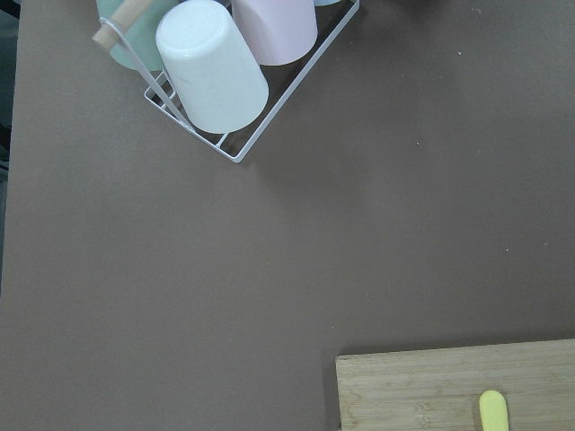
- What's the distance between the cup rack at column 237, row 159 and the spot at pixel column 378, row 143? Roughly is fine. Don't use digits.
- Fifteen centimetres.
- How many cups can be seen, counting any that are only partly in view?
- Four cups can be seen.
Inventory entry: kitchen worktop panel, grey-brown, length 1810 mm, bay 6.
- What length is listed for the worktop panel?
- 1810 mm
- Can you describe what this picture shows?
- A white wire rack of upside-down pastel cups sits on a grey-brown surface, with part of a wooden board and a yellow-green handle in the lower right corner.
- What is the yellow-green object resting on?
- It is resting on a light wooden board.
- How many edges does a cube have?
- Twelve edges
